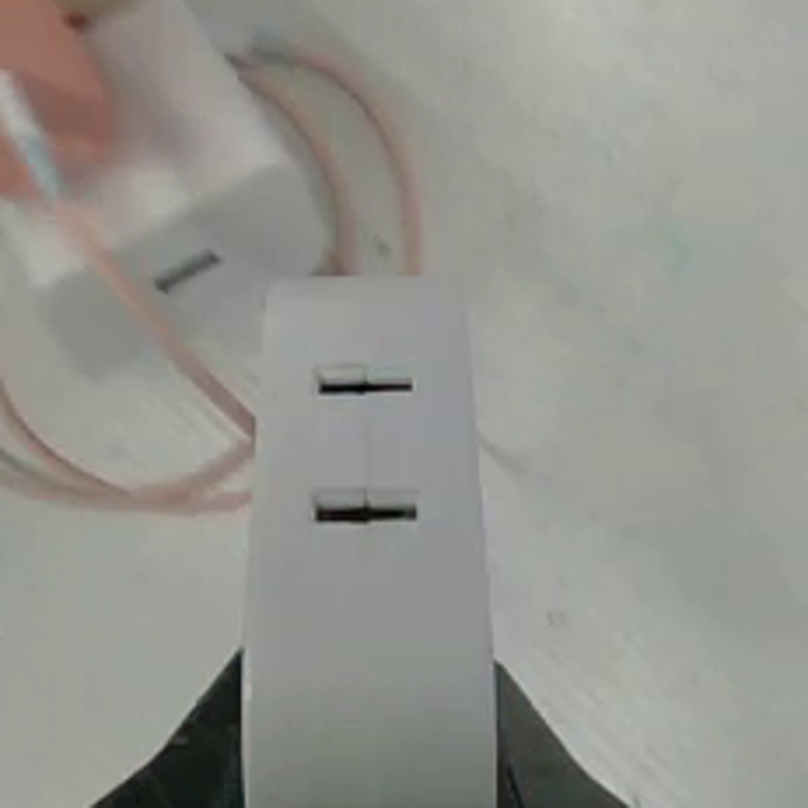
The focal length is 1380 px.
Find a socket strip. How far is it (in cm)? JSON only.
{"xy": [369, 736], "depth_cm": 9.2}
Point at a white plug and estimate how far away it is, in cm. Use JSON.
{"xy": [204, 211], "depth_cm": 24.5}
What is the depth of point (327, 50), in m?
0.32
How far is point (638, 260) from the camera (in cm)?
30.4
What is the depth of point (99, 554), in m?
0.35
